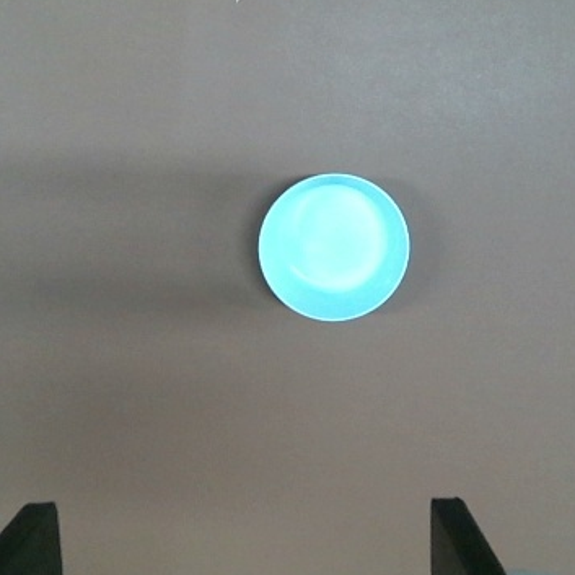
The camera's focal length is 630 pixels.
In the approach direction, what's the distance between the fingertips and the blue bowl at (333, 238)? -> Around 0.382 metres
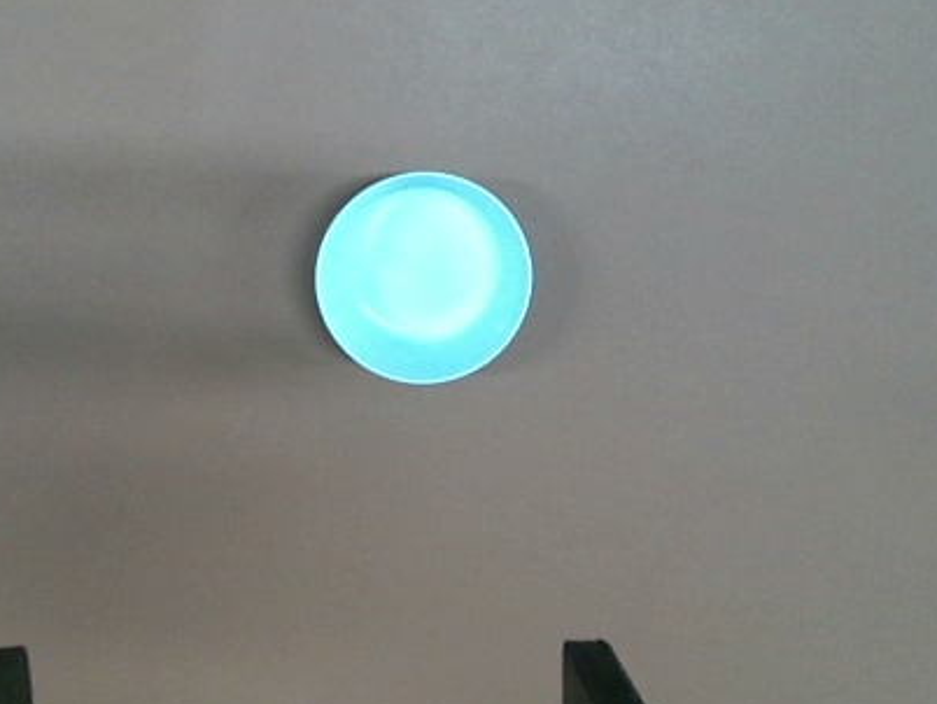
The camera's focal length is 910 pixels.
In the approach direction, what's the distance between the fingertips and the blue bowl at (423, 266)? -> Around 0.381 metres
